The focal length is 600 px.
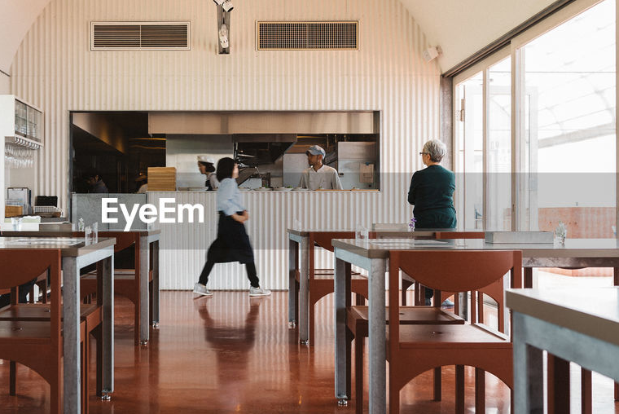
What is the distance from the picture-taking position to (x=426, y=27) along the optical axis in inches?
299

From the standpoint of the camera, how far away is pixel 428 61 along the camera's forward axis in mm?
7758

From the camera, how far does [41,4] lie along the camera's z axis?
707 centimetres

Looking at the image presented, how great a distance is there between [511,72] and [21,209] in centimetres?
524

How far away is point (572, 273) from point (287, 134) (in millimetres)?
3594

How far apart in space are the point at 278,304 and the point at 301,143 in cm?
236

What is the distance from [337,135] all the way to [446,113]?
4.45 feet

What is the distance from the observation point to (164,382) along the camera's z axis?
333 centimetres

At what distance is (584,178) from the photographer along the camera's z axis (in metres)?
4.97

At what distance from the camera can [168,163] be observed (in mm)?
7567

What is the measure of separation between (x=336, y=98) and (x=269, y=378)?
4.79 meters

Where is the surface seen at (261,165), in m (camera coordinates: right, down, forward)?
(-0.63, -0.54, 7.74)

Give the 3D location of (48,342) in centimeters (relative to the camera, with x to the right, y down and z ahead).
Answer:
(-99, 52, 219)

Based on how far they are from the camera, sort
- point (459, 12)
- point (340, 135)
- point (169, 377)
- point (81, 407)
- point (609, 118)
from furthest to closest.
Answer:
point (340, 135) > point (459, 12) > point (609, 118) > point (169, 377) > point (81, 407)

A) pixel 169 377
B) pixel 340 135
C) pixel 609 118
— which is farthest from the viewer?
pixel 340 135

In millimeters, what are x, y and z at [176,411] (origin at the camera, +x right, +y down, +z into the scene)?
(-648, 991, 2860)

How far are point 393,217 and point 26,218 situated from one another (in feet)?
14.3

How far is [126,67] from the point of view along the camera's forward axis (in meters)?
7.31

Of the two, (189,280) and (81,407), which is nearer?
(81,407)

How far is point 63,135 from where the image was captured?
718 centimetres

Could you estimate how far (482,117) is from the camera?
6835mm

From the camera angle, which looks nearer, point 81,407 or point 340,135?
point 81,407

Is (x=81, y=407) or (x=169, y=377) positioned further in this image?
(x=169, y=377)
